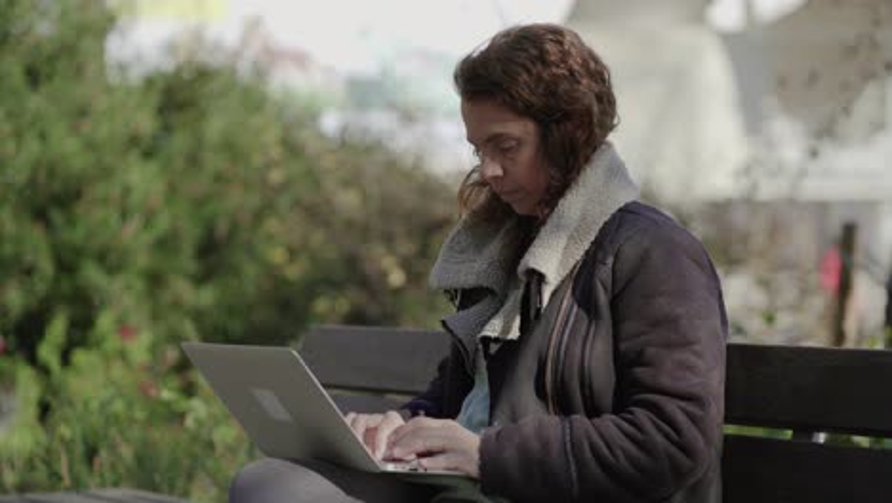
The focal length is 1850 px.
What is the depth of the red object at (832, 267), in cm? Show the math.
Edge pixels: (834, 246), (828, 293)
Physical size ≈ 16.6 cm
Size in the image = sqrt((834 - 828)^2 + (293 - 246)^2) = 47 px
Distance from the camera = focal length * physical size / size in the image = 1850 * 16.6 / 47 = 653.4 cm
